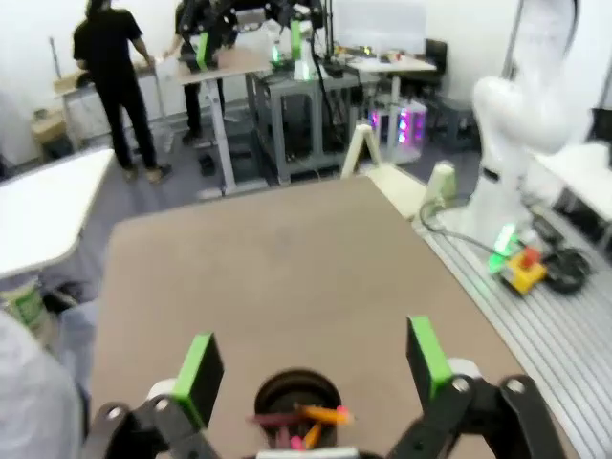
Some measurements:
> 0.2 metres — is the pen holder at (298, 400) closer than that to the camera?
No.
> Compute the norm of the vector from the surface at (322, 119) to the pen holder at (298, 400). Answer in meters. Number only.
2.44
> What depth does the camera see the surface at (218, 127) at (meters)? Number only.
2.17
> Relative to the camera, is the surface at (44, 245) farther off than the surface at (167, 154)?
No.
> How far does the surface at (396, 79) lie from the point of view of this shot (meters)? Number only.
2.23
